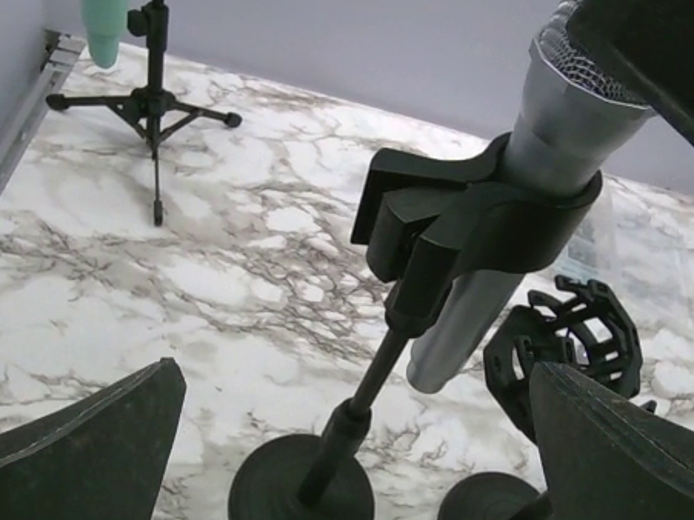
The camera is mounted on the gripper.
Operator: If an object sitting exactly at the photo's centre swapped places with the clip at pixel (482, 220), which way would that object move, left or right?
A: right
B: left
Robot: A
Operator: In a top-to-bottom list of what's in the photo, would the microphone at pixel (567, 128) be placed ahead of the clip at pixel (482, 220)?
A: yes
B: no
Robot: A
